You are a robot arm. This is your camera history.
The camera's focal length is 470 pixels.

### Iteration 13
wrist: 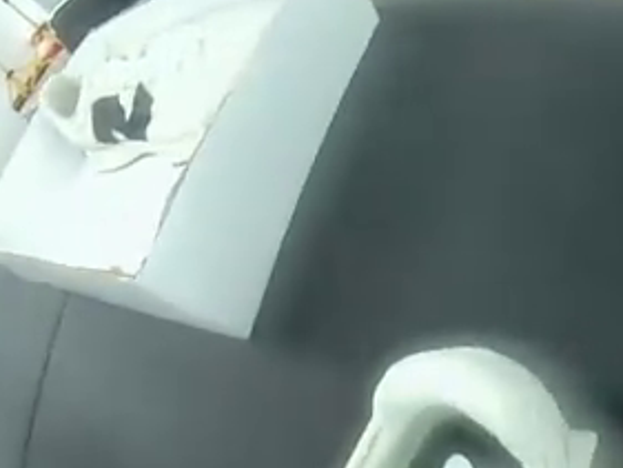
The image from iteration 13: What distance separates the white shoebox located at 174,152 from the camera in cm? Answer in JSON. {"result_cm": 41}

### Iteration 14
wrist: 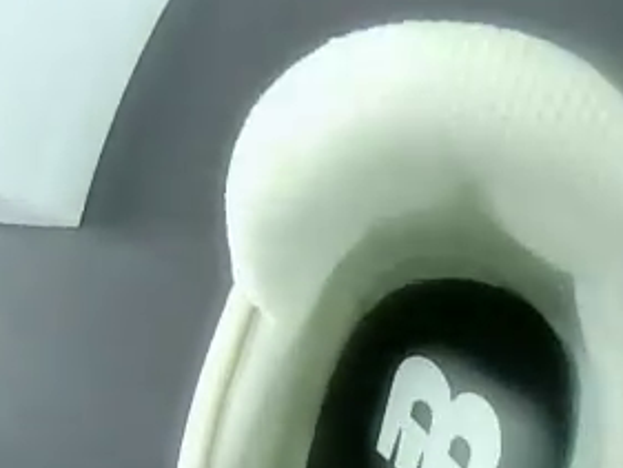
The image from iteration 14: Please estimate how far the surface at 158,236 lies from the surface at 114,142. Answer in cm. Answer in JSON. {"result_cm": 6}
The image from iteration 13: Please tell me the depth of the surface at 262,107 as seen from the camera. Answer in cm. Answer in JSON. {"result_cm": 28}

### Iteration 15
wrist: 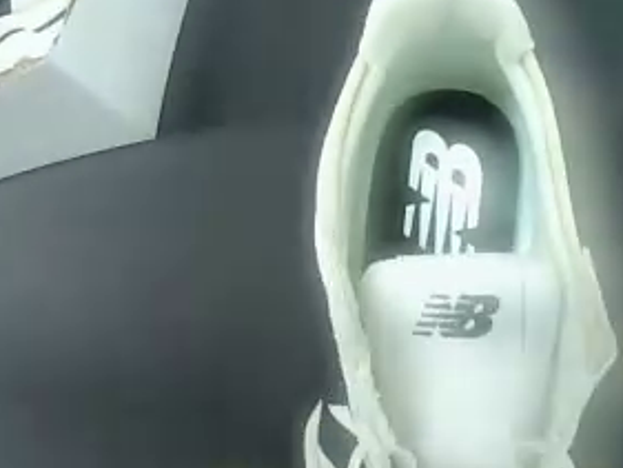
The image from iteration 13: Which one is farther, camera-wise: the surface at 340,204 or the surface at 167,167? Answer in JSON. {"result": "surface at 167,167"}
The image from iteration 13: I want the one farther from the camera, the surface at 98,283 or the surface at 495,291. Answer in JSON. {"result": "surface at 98,283"}
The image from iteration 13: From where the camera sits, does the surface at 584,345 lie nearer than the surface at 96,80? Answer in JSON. {"result": true}
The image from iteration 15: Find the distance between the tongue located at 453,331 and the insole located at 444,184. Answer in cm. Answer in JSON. {"result_cm": 8}
